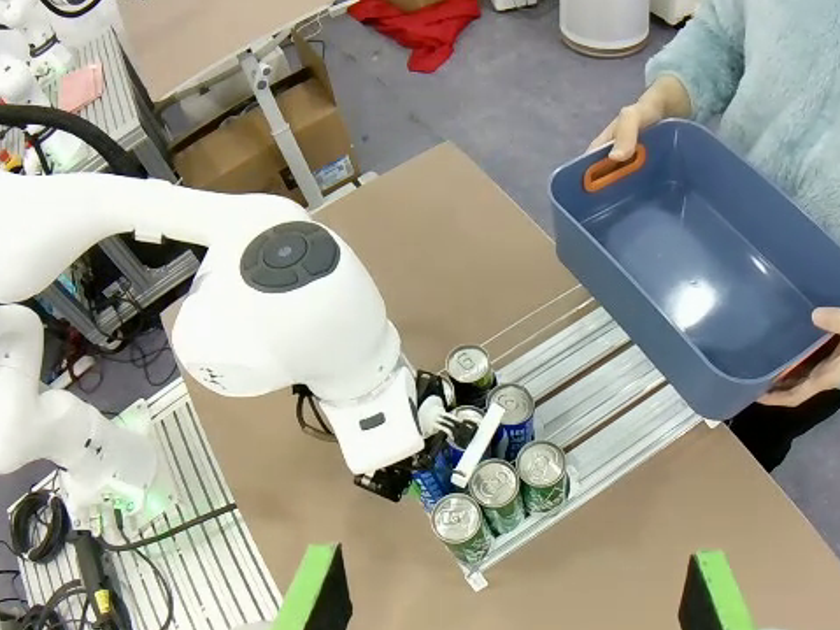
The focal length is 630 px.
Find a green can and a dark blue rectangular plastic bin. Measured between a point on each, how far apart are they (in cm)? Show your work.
Green can: pixel (460, 529), depth ≈ 62.2 cm
Dark blue rectangular plastic bin: pixel (712, 271), depth ≈ 62.5 cm
Gap in the image plane ≈ 37.1 cm
Depth gap = 62.5 - 62.2 = 0.3 cm
Total distance = √(gap in the image plane² + depth gap²) = √(37.1² + 0.3²) = 37.1 cm
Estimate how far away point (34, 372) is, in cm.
70.8
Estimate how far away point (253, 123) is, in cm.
195.9
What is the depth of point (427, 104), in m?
2.430
